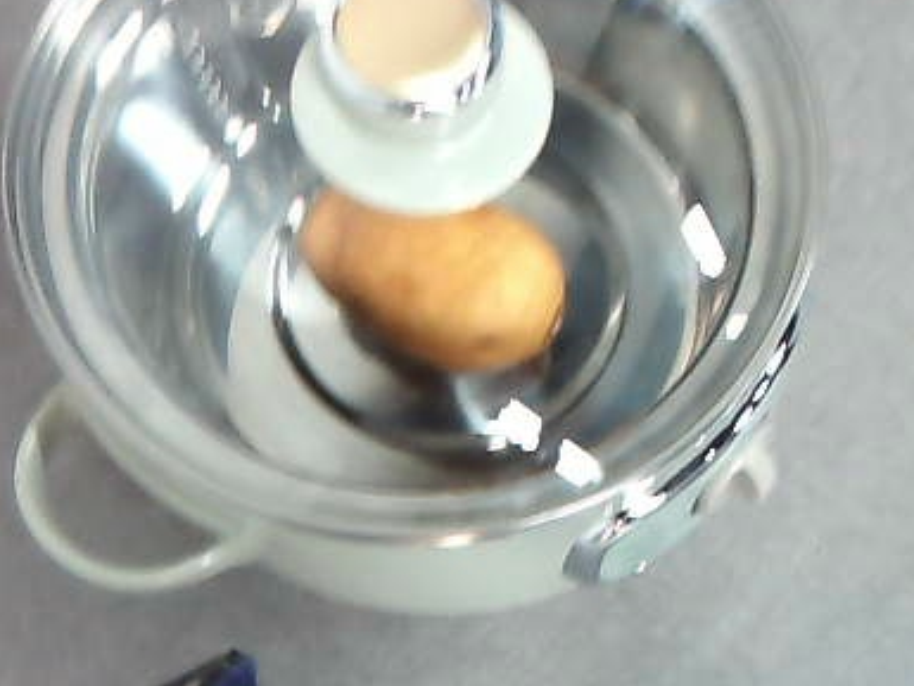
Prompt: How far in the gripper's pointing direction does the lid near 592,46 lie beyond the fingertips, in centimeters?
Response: 31.6 cm ahead.

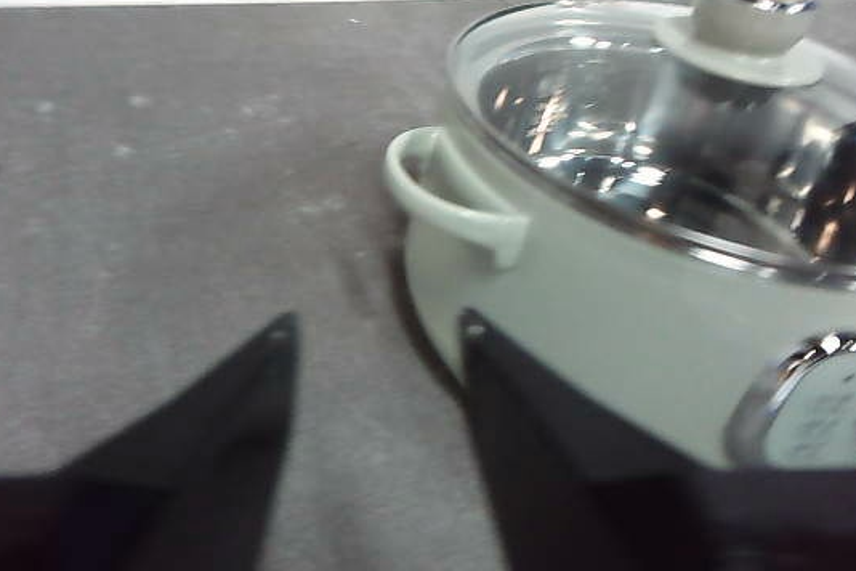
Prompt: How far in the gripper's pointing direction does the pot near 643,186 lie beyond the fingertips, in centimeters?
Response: 29.0 cm ahead.

